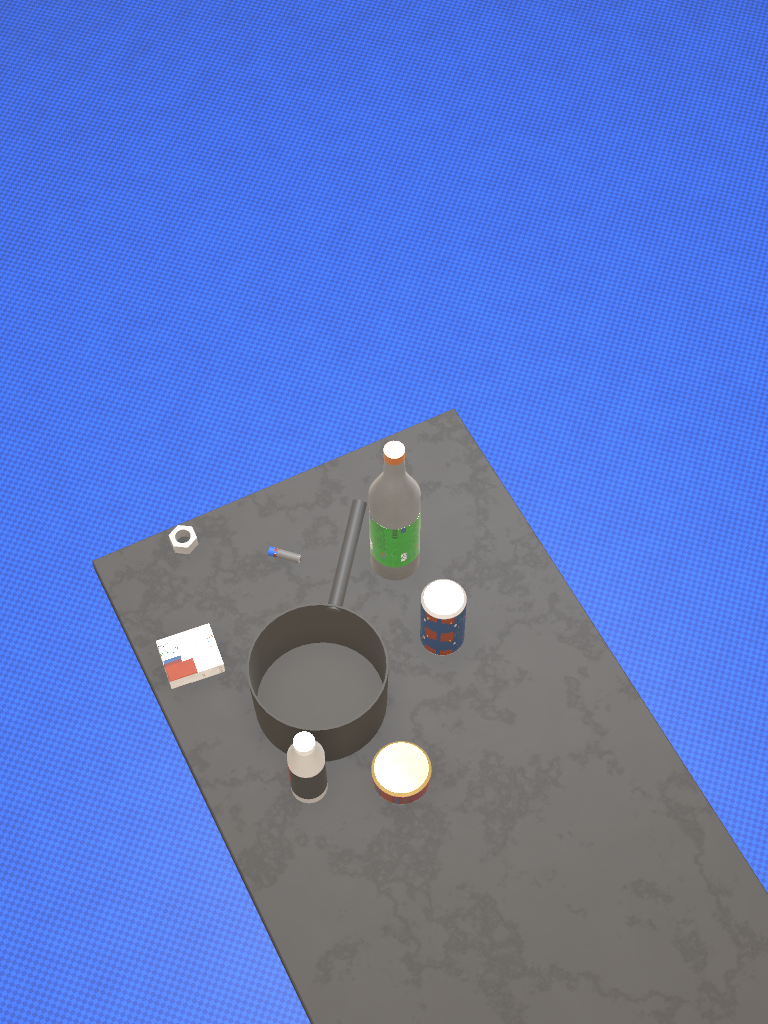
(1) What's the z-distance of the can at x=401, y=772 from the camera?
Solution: 2.36 metres
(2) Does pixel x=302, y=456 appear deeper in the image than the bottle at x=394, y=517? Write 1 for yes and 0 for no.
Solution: 1
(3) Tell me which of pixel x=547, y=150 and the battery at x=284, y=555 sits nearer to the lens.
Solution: the battery at x=284, y=555
